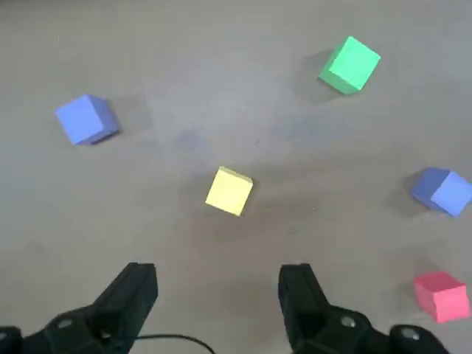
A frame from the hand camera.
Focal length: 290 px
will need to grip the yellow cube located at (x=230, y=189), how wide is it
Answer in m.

0.061 m

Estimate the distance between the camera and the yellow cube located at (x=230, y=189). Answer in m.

0.472 m

